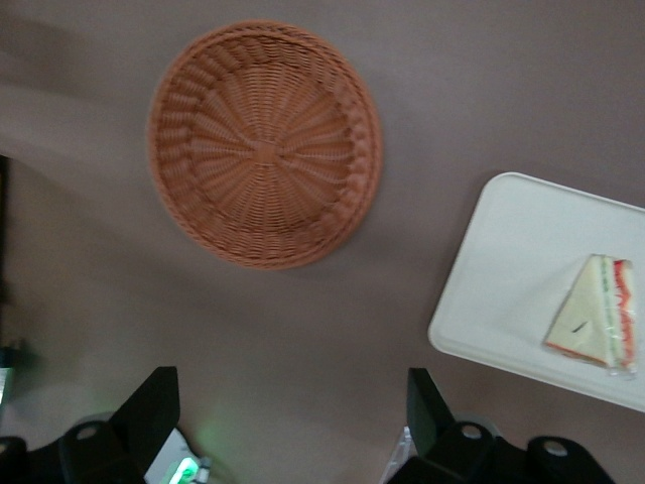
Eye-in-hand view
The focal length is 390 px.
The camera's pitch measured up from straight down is 17°.
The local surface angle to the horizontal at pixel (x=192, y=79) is 58°.
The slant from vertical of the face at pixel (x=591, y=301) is 79°.
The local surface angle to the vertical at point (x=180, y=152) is 39°.
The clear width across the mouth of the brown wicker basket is 10.7 inches.
